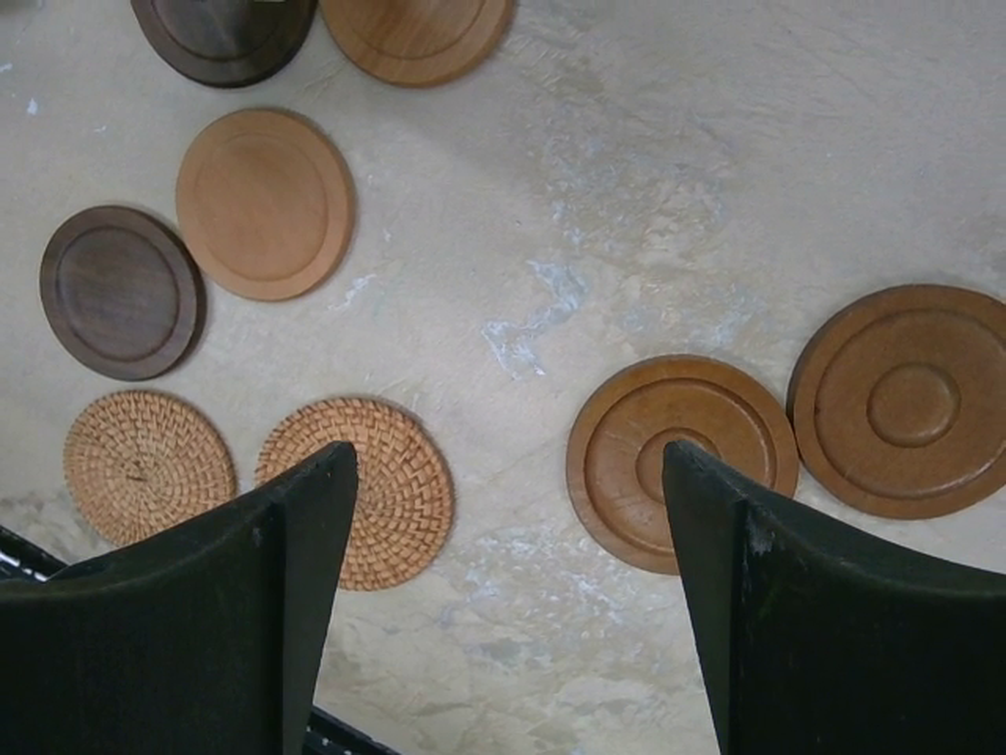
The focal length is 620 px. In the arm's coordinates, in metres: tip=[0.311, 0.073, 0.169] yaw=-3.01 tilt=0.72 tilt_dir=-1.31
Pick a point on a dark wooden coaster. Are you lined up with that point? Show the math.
Dark wooden coaster: at (899, 381)
Going straight down, the gripper lands at: (548, 361)
Error right in the picture ≈ 0.161 m
Error up in the picture ≈ -0.007 m
Picture right, in the arm's axes = (cos(yaw), sin(yaw)) = (cos(-3.01), sin(-3.01)) = (-0.991, -0.131)
Picture up, in the arm's axes = (-sin(yaw), cos(yaw)) = (0.131, -0.991)
Move = error right × picture right + error up × picture up = 0.161 × (-0.991, -0.131) + (-0.007) × (0.131, -0.991) = (-0.160, -0.014) m
Goal = tip + move = (0.311, 0.073) + (-0.160, -0.014) = (0.151, 0.059) m
Distance to move = √((-0.160)² + (-0.014)²) = 0.161 m
Lined up (within 0.02 m)? 0.161 ≥ 0.02, so no
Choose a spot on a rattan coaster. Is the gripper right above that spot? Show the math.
Rattan coaster: at (148, 464)
Going straight down, the gripper lands at: (548, 361)
Error right in the picture ≈ -0.220 m
Error up in the picture ≈ -0.059 m
Picture right, in the arm's axes = (cos(yaw), sin(yaw)) = (cos(-3.01), sin(-3.01)) = (-0.991, -0.131)
Picture up, in the arm's axes = (-sin(yaw), cos(yaw)) = (0.131, -0.991)
Move = error right × picture right + error up × picture up = -0.220 × (-0.991, -0.131) + (-0.059) × (0.131, -0.991) = (0.210, 0.087) m
Goal = tip + move = (0.311, 0.073) + (0.210, 0.087) = (0.521, 0.160) m
Distance to move = √(0.210² + 0.087²) = 0.227 m
Lined up (within 0.02 m)? 0.227 ≥ 0.02, so no
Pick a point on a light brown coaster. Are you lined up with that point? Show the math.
Light brown coaster: at (697, 400)
Going straight down, the gripper lands at: (548, 361)
Error right in the picture ≈ 0.070 m
Error up in the picture ≈ -0.017 m
Picture right, in the arm's axes = (cos(yaw), sin(yaw)) = (cos(-3.01), sin(-3.01)) = (-0.991, -0.131)
Picture up, in the arm's axes = (-sin(yaw), cos(yaw)) = (0.131, -0.991)
Move = error right × picture right + error up × picture up = 0.070 × (-0.991, -0.131) + (-0.017) × (0.131, -0.991) = (-0.072, 0.008) m
Goal = tip + move = (0.311, 0.073) + (-0.072, 0.008) = (0.239, 0.081) m
Distance to move = √((-0.072)² + 0.008²) = 0.072 m
Lined up (within 0.02 m)? 0.072 ≥ 0.02, so no
